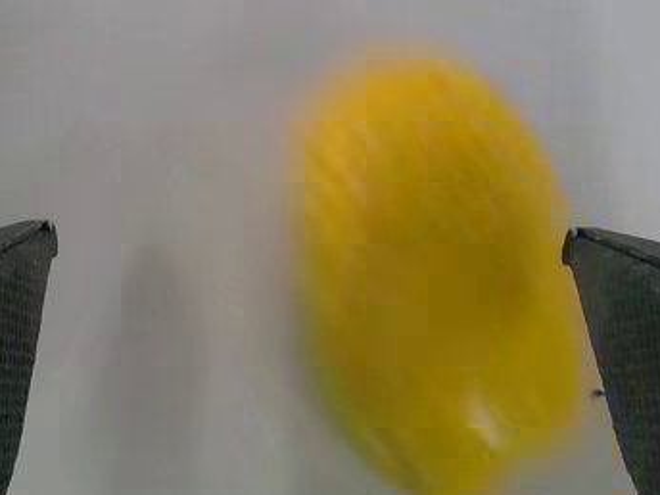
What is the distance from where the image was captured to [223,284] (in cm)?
14.0

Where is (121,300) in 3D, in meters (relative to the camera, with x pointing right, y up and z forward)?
(-0.037, -0.009, 0.133)

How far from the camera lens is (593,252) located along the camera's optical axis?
3.99 inches

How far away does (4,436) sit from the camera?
0.078 metres

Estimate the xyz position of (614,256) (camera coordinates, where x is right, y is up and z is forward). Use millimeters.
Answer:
(34, -1, 95)

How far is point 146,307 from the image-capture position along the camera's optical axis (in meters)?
0.135

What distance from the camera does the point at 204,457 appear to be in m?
0.133

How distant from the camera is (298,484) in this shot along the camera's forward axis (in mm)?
138

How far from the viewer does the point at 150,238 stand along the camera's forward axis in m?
0.138

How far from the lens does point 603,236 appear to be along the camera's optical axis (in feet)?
0.327

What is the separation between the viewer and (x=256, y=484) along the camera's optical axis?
135 millimetres
